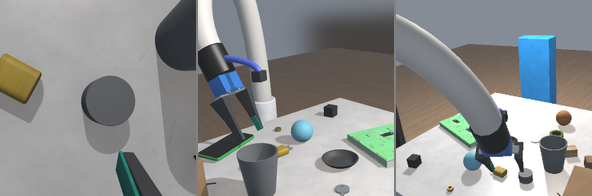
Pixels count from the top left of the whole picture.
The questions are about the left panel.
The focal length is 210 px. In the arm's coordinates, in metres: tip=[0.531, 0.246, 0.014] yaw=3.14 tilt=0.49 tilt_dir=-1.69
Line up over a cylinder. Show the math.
Cylinder: at (108, 100)
Where the gripper would land: (54, 142)
Error right in the image ~ 0.040 m
Error up in the image ~ 0.035 m
Image right, in the arm's axes = (cos(yaw), sin(yaw)) = (cos(3.14), sin(3.14)) = (-1.000, 0.002)
Image up, in the arm's axes = (-sin(yaw), cos(yaw)) = (-0.002, -1.000)
Move = error right * image right + error up * image up = 0.040 * (-1.000, 0.002) + 0.035 * (-0.002, -1.000) = (-0.040, -0.035) m
New position = tip + move = (0.531, 0.246) + (-0.040, -0.035) = (0.491, 0.211) m
Length of the move = sqrt((-0.040)**2 + (-0.035)**2) = 0.053 m
Lined up before the move (within 0.02 m)? 0.053 >= 0.02, so no
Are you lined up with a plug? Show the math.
Plug: at (13, 77)
Where the gripper would land: (54, 142)
Error right in the image ~ -0.033 m
Error up in the image ~ 0.052 m
Image right, in the arm's axes = (cos(yaw), sin(yaw)) = (cos(3.14), sin(3.14)) = (-1.000, 0.002)
Image up, in the arm's axes = (-sin(yaw), cos(yaw)) = (-0.002, -1.000)
Move = error right * image right + error up * image up = -0.033 * (-1.000, 0.002) + 0.052 * (-0.002, -1.000) = (0.033, -0.052) m
New position = tip + move = (0.531, 0.246) + (0.033, -0.052) = (0.564, 0.194) m
Length of the move = sqrt(0.033**2 + (-0.052)**2) = 0.062 m
Lined up (within 0.02 m)? 0.062 >= 0.02, so no
